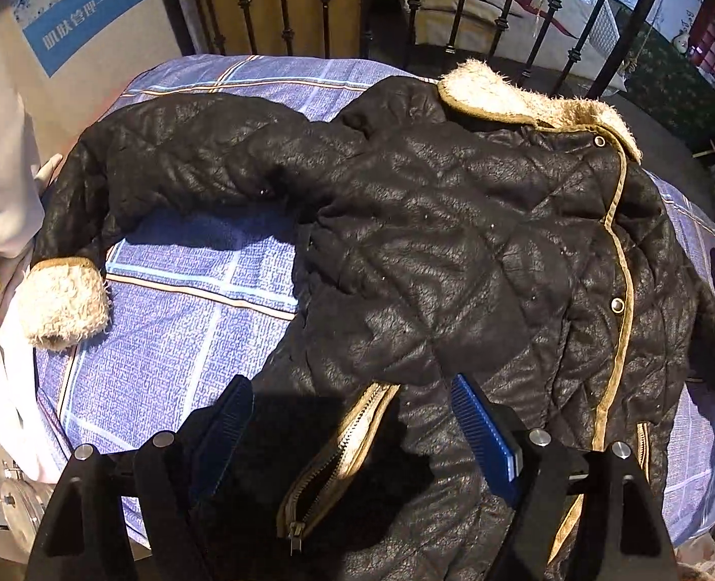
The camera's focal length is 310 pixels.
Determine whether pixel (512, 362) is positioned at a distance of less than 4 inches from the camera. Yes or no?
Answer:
No.
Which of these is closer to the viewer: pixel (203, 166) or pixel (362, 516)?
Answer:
Pixel (362, 516).
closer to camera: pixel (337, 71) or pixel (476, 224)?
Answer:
Pixel (476, 224).
